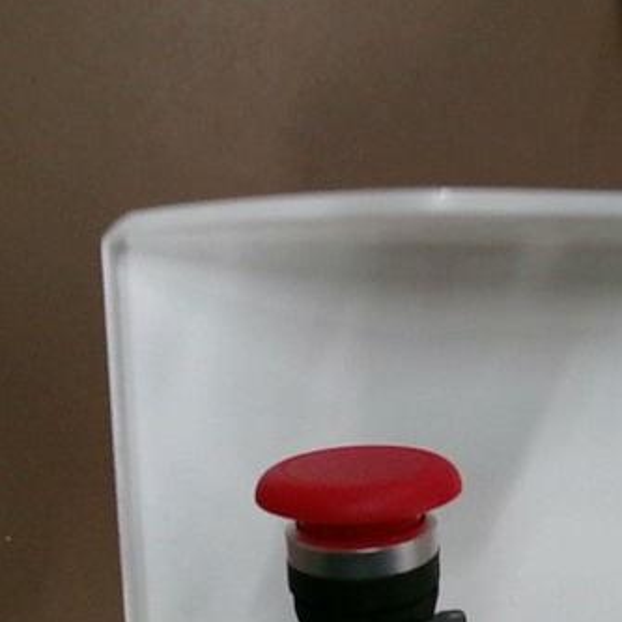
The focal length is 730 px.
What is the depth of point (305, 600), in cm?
13.7
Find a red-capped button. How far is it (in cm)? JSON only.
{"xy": [355, 495], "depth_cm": 13.1}
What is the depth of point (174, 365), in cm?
20.0
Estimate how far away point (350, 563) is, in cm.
13.1
